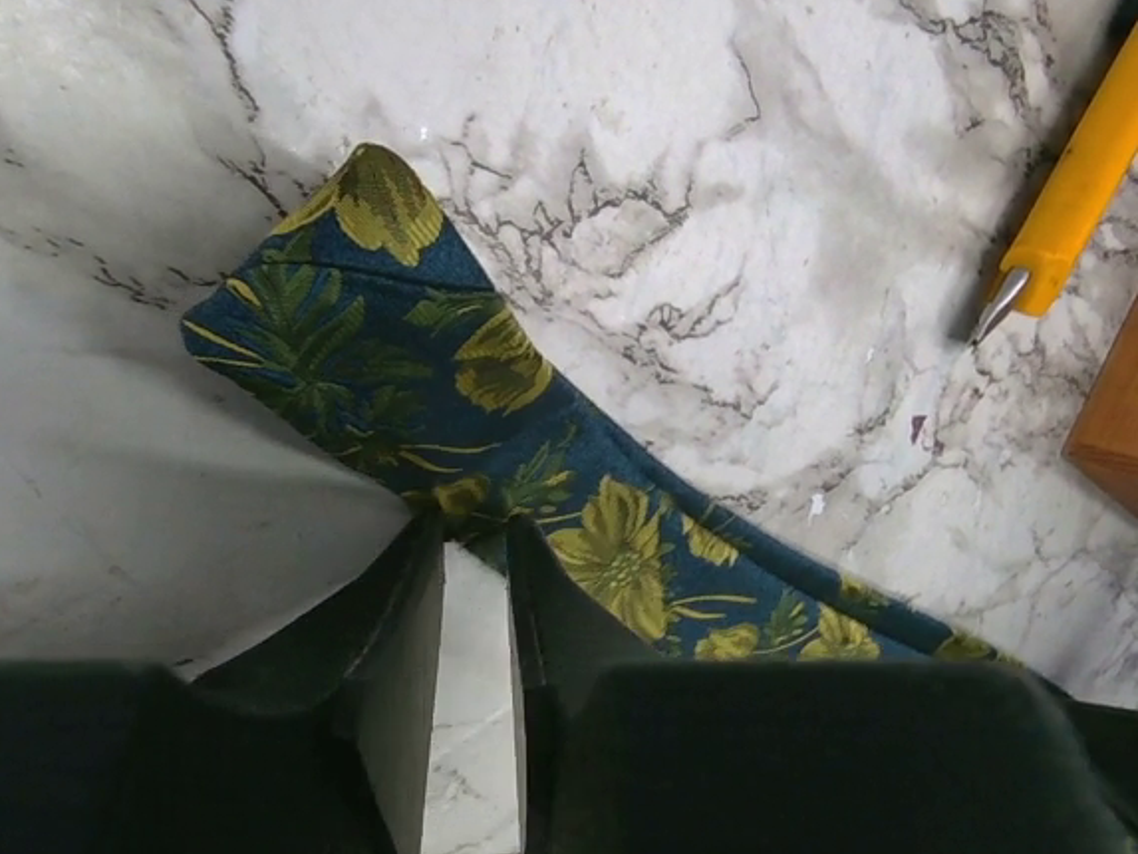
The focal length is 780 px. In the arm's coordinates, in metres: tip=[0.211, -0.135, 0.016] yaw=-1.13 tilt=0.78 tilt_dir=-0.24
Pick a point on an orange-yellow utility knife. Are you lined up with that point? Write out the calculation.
Orange-yellow utility knife: pixel (1039, 263)
Going straight down, the gripper lands at: (466, 526)
Error right in the image ≈ 0.173 m
Error up in the image ≈ 0.043 m
Image right, in the arm's axes = (cos(yaw), sin(yaw)) = (cos(-1.13), sin(-1.13)) = (0.427, -0.904)
Image up, in the arm's axes = (-sin(yaw), cos(yaw)) = (0.904, 0.427)
Move = error right * image right + error up * image up = 0.173 * (0.427, -0.904) + 0.043 * (0.904, 0.427) = (0.113, -0.138) m
Goal = tip + move = (0.211, -0.135) + (0.113, -0.138) = (0.324, -0.273) m
Length of the move = sqrt(0.113^2 + (-0.138)^2) = 0.178 m
Lined up (within 0.02 m)? 0.178 >= 0.02, so no
